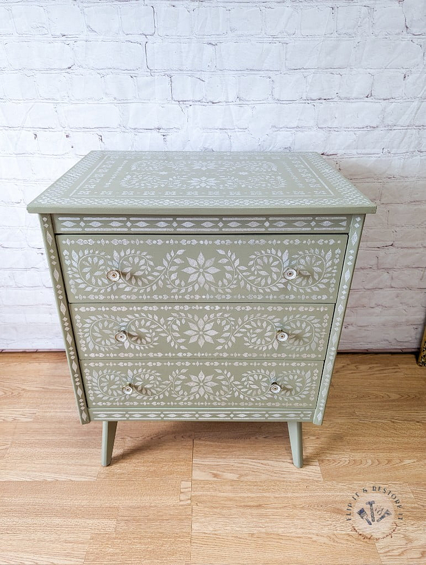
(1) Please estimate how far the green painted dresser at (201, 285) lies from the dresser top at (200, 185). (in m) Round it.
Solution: Around 0.2 m.
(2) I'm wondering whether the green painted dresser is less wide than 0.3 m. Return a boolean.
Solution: False
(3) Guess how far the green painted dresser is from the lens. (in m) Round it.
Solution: Around 1.3 m.
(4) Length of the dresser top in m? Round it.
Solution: Around 0.8 m.
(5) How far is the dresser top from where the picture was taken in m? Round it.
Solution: Around 1.4 m.
